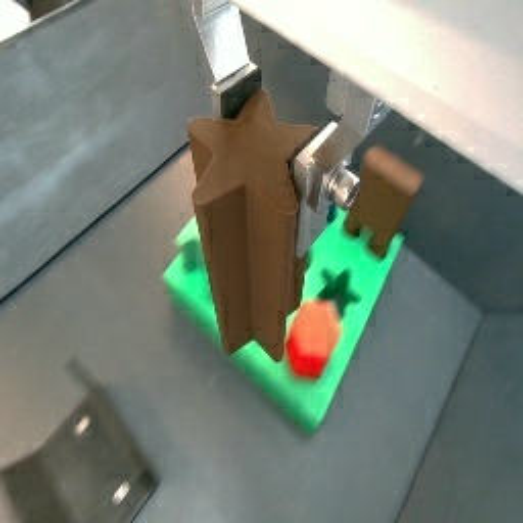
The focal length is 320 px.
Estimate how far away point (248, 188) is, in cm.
11.1
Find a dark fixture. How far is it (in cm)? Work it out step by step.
Position in the image: (82, 460)
Edges: (46, 441), (144, 504)
Apparent size = sqrt((144 - 46)**2 + (504 - 441)**2) = 117 px
Real size ~ 12.7 cm
Distance = focal length * real size / apparent size = 320 * 12.7 / 117 = 34.7 cm
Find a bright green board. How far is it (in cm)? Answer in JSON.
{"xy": [303, 401], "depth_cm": 34.4}
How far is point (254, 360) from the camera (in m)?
0.361
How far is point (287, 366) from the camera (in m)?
0.359
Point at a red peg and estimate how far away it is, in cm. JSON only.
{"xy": [311, 340], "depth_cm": 31.7}
